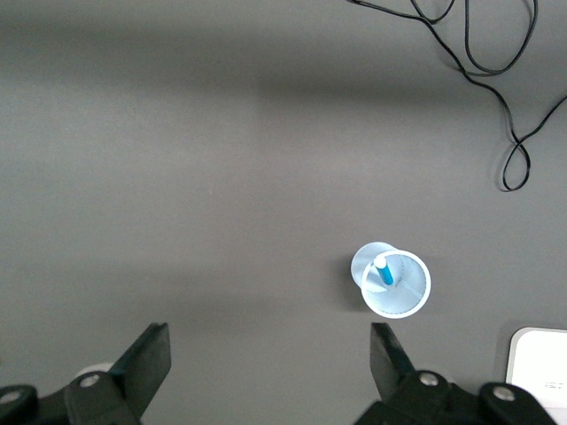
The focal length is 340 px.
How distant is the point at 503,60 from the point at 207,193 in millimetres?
491

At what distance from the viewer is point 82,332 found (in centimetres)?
54.6

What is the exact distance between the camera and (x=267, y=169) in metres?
0.525

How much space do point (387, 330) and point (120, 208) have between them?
49.7cm

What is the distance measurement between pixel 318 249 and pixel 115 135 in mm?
357

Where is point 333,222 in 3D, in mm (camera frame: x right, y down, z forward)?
(74, 14, 531)

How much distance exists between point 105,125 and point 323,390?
0.540 metres

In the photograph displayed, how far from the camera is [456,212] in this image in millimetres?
529

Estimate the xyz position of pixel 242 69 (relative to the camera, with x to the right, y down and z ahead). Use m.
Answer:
(-0.066, -0.217, 0.514)

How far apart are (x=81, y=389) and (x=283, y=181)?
1.447ft

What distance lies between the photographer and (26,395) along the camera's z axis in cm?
9.8

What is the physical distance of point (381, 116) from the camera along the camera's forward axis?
518 mm

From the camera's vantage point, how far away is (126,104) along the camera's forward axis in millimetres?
518

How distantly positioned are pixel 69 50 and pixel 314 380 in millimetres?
637

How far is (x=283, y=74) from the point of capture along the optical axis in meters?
0.514

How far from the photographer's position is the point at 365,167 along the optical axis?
524mm

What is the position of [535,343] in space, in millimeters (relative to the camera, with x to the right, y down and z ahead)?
(394, 206, 536)

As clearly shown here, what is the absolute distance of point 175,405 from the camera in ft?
1.817
